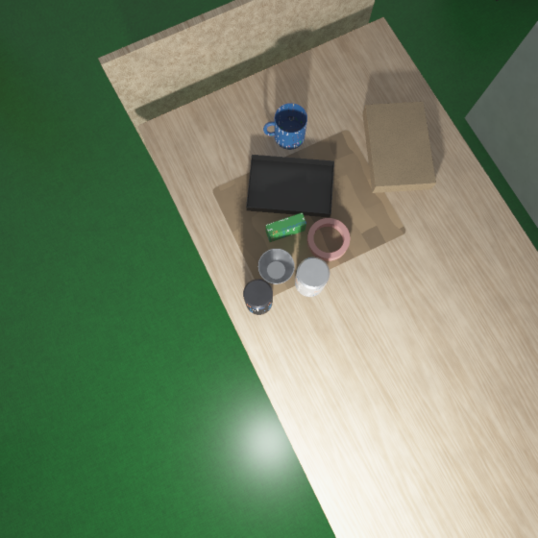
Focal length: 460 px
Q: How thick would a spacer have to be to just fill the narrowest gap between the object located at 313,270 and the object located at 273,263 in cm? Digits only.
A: 0.7
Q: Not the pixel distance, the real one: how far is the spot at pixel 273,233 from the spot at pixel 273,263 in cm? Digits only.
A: 8.1
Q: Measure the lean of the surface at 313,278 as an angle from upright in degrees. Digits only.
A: 90
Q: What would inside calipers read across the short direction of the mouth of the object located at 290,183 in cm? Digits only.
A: 14.1
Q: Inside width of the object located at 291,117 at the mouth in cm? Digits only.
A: 8.0
